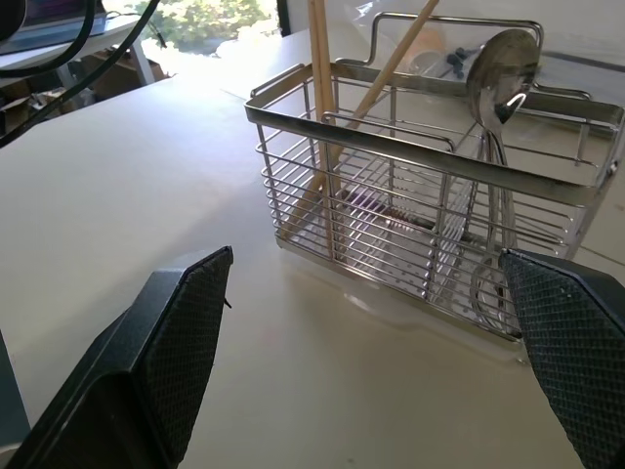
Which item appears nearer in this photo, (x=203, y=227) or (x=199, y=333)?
(x=199, y=333)

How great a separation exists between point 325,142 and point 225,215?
8.22 inches

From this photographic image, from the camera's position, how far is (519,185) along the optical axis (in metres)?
0.164

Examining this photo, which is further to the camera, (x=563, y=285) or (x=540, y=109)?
(x=540, y=109)

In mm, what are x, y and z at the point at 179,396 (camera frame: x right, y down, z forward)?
(-23, 29, 68)

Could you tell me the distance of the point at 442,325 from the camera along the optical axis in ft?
0.891

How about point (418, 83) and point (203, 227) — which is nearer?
point (418, 83)

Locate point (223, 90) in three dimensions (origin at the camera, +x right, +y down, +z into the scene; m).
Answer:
(-0.147, -0.253, 0.668)

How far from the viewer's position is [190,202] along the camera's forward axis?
1.380 ft

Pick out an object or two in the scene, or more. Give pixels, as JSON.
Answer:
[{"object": "small shiny metal spoon", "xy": [501, 107]}]

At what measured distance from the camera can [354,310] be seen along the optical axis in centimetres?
29.2

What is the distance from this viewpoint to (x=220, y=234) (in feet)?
1.230

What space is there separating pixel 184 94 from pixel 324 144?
0.531m

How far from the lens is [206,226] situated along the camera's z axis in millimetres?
386

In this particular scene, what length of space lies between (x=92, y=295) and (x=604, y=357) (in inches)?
14.17

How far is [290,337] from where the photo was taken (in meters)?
0.279

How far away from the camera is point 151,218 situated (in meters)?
0.406

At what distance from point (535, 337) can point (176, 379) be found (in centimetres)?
7.6
